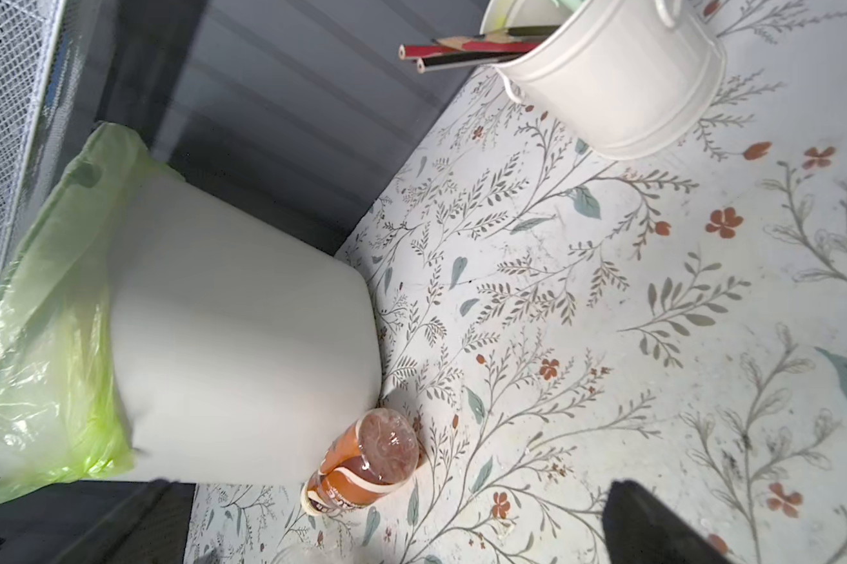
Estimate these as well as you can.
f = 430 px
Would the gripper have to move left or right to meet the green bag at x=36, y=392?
left
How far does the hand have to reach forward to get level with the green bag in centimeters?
14
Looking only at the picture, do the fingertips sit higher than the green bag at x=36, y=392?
no
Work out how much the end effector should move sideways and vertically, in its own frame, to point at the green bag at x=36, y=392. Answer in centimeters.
left: 21, down: 10
